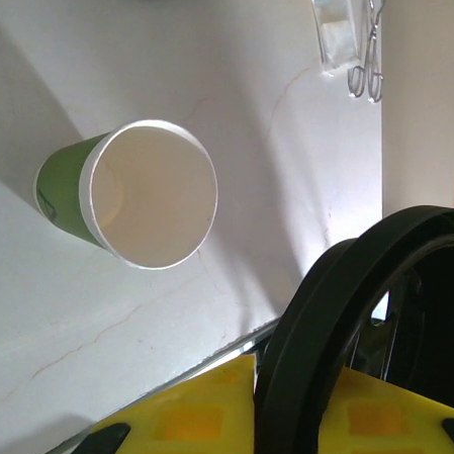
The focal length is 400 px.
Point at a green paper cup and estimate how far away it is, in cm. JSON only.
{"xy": [132, 190], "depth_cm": 31.5}
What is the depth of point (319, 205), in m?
0.566
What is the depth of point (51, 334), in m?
0.296
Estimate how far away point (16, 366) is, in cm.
28.0
